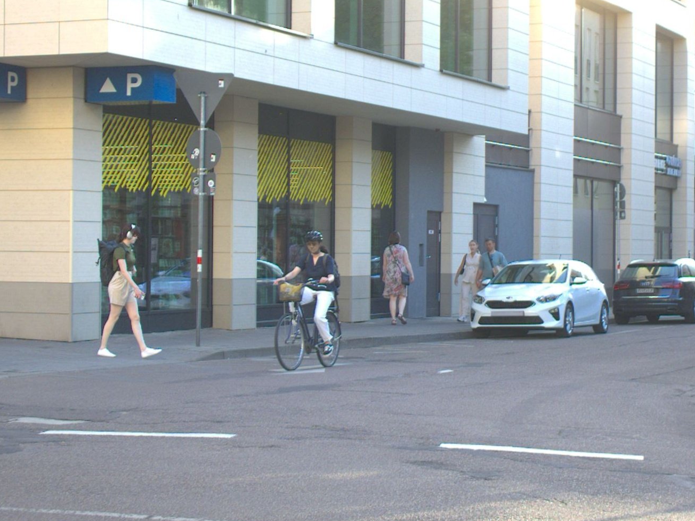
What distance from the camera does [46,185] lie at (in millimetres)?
25606

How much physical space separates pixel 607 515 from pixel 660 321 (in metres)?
30.4

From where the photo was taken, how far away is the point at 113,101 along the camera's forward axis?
25.5 metres

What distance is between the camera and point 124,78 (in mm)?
25318

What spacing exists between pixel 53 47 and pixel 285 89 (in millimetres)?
4817

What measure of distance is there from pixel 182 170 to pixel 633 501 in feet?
57.8

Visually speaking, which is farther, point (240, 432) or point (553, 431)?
point (553, 431)

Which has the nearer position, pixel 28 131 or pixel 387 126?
pixel 28 131

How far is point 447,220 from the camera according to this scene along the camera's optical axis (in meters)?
38.1

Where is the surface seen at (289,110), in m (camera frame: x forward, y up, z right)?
(30.63, 2.51, -0.98)

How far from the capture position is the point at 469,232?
38.7m

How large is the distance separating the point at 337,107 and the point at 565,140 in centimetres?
1578

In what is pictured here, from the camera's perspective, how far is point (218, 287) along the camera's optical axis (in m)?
30.0

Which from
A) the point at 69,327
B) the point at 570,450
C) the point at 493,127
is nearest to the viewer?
the point at 570,450

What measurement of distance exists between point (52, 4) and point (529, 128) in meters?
16.2

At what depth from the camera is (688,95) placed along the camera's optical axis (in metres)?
57.8

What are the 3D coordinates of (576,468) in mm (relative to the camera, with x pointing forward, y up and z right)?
(13332, -1507, 1669)

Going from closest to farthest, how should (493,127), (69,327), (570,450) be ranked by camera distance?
(570,450) < (69,327) < (493,127)

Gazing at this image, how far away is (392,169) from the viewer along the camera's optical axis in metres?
36.0

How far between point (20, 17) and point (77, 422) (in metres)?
9.18

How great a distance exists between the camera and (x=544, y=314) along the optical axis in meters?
32.5

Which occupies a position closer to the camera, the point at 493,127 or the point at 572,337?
the point at 572,337

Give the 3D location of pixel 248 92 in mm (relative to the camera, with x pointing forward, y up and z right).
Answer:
(25479, 2323, -1381)
